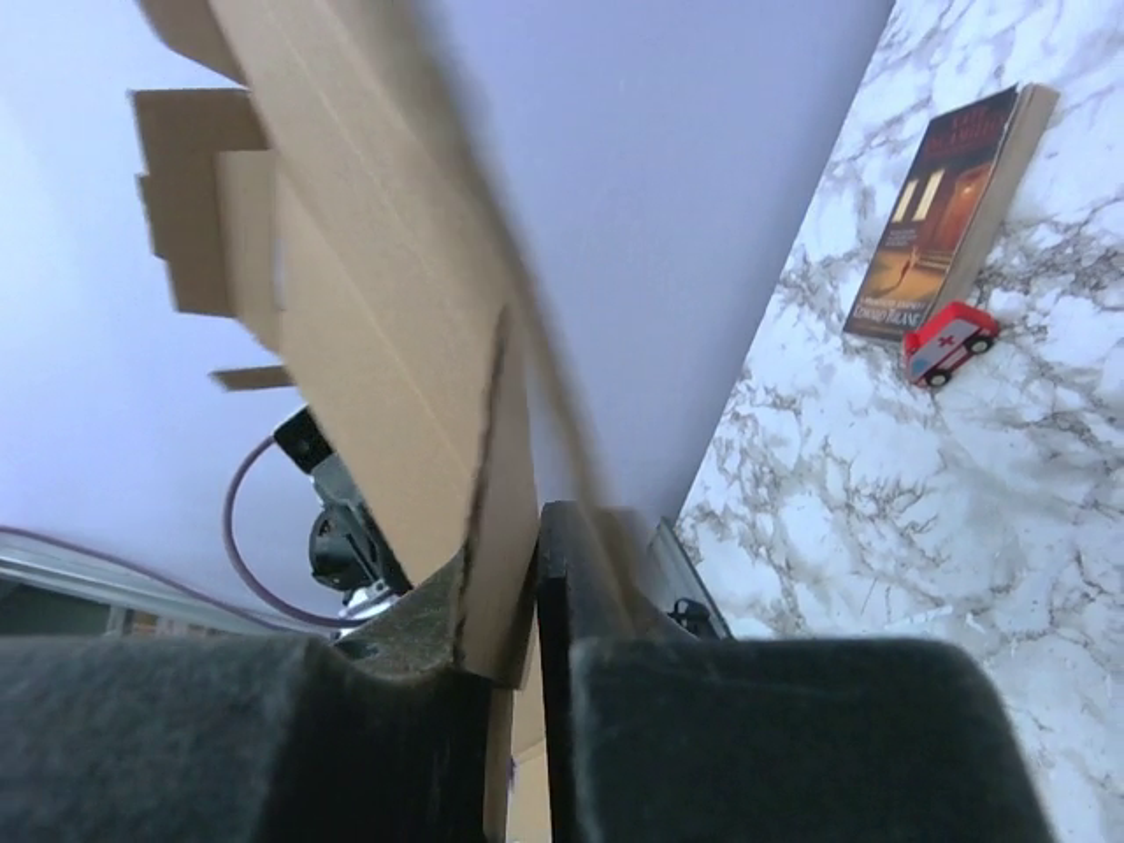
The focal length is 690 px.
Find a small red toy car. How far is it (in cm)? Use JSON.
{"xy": [961, 332], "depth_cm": 46.9}
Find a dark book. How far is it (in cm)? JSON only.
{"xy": [977, 148], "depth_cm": 51.4}
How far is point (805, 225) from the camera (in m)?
0.81
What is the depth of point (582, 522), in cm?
12.6
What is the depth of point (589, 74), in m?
0.80
